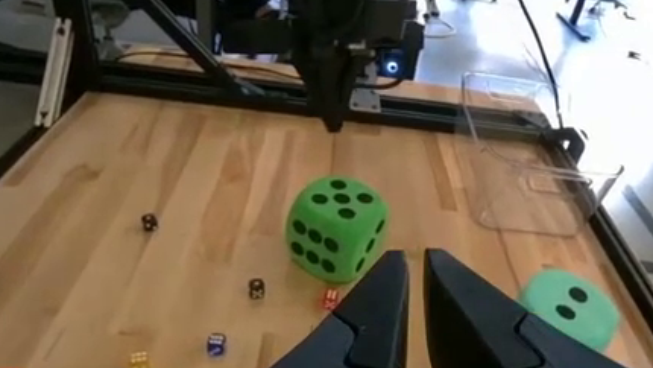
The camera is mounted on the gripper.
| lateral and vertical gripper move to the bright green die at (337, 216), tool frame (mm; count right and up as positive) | (-48, -131) |
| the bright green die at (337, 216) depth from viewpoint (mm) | 471 |
